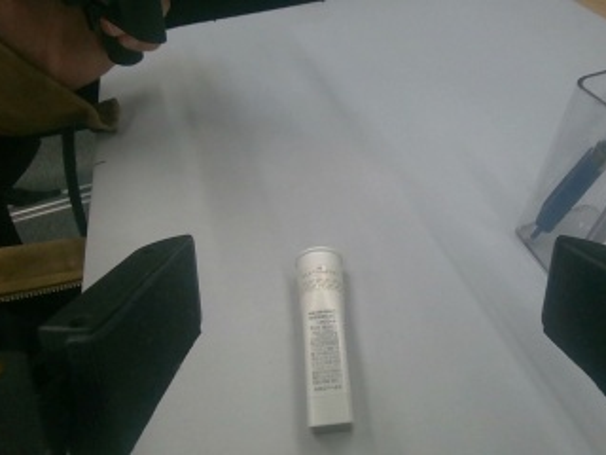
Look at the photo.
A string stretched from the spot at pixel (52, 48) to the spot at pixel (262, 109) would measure 15.2 cm.
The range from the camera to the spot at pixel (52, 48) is 27.6 cm.
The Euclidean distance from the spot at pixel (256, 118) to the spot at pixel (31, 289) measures 20.5 cm.
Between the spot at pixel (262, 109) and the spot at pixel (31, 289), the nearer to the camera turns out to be the spot at pixel (31, 289).
